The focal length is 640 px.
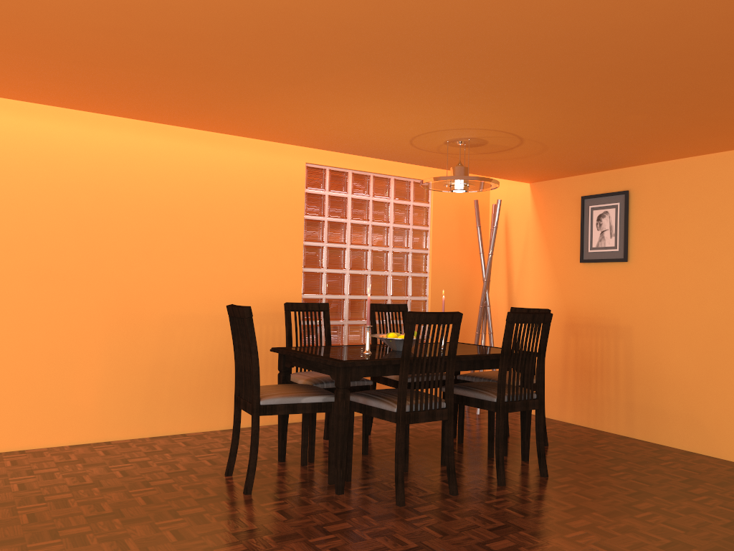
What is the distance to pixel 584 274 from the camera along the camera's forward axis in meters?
4.34

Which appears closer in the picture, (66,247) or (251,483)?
(251,483)

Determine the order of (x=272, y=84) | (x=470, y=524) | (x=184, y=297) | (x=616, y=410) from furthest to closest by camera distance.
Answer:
1. (x=616, y=410)
2. (x=184, y=297)
3. (x=272, y=84)
4. (x=470, y=524)

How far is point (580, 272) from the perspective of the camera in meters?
4.37

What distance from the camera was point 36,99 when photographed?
2.91 metres

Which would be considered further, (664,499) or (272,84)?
(664,499)

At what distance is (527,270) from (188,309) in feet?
8.15

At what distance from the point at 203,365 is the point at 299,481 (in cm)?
121

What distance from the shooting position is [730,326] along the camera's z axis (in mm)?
3511

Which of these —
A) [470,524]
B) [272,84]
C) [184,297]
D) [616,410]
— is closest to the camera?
[470,524]

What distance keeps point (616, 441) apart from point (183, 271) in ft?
9.24

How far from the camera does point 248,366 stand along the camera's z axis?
2823 mm

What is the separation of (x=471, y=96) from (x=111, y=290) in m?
2.22

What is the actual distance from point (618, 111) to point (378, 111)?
1.08 m

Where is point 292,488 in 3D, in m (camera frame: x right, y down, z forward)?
(-0.33, 0.94, 2.80)

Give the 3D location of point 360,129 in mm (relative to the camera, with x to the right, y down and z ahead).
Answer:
(-32, -757, 3299)

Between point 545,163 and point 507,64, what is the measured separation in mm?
1852

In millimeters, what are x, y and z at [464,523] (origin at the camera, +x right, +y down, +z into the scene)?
(376, 951, 2441)

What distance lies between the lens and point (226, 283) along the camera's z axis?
12.9 feet

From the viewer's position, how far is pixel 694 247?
3.70 metres

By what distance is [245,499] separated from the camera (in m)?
2.64

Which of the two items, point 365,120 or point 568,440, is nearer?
point 365,120

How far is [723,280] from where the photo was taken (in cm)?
355
